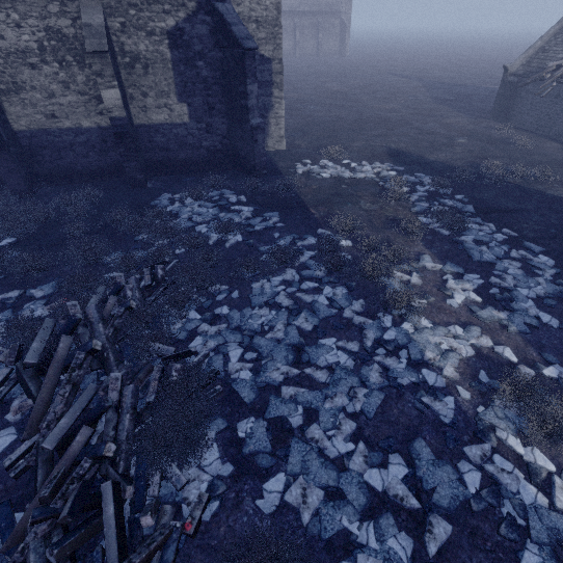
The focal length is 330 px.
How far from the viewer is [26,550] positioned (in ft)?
14.7

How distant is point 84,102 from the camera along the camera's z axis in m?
13.3

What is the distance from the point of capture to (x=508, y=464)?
502cm

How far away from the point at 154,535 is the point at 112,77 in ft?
44.9

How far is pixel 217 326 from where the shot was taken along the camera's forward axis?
25.3ft

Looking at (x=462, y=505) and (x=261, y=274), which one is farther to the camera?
(x=261, y=274)

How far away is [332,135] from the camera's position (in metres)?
20.3

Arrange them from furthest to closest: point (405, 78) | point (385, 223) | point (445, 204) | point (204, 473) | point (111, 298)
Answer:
point (405, 78)
point (445, 204)
point (385, 223)
point (111, 298)
point (204, 473)

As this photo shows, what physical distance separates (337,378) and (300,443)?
1.45m

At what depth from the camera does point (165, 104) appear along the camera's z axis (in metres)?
13.9

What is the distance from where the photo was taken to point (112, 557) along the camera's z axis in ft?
14.1

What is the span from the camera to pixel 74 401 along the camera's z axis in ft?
20.9

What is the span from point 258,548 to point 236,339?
386 cm

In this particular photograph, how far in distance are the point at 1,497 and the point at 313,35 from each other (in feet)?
246

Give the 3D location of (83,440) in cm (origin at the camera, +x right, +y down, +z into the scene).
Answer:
(-301, 245, 532)

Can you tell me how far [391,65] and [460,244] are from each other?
53.1 metres

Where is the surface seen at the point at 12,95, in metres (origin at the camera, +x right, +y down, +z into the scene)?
(-9.72, -6.80, 12.77)

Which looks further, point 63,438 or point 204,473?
point 63,438

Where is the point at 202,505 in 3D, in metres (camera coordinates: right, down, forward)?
(-1.12, 3.21, 4.86)

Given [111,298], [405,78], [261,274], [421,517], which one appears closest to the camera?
[421,517]

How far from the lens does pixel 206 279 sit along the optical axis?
8.88m

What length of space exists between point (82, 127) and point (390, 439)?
15.5 meters
